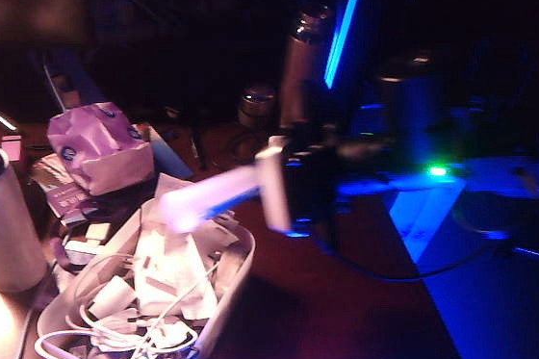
Edge to edge, the purple bag spans 12 cm.
